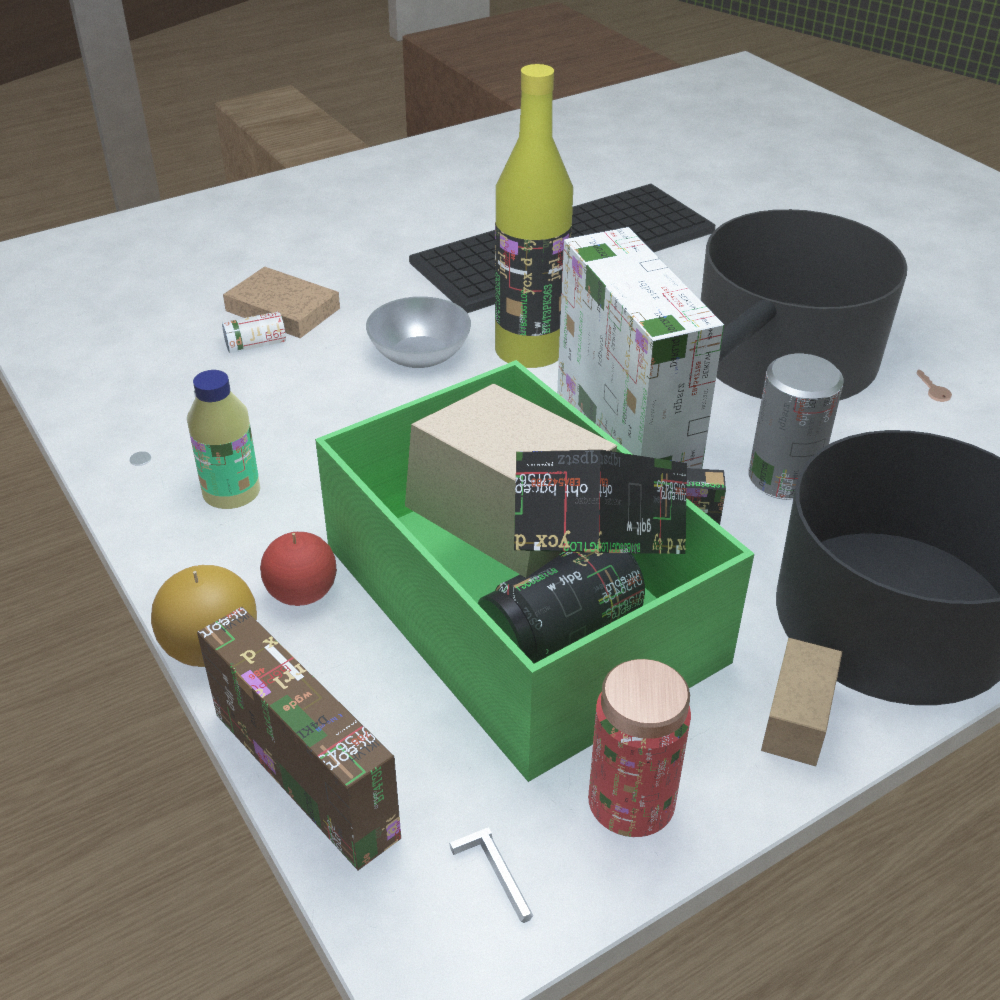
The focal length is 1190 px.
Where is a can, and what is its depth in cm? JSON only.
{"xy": [793, 420], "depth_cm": 103.5}
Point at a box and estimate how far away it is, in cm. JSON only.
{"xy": [482, 468], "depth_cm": 90.3}
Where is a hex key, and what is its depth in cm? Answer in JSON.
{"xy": [497, 867], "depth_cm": 80.0}
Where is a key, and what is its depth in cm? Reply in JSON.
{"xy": [935, 389], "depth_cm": 122.4}
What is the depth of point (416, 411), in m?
1.010
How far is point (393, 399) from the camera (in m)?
1.211
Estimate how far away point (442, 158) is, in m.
1.630
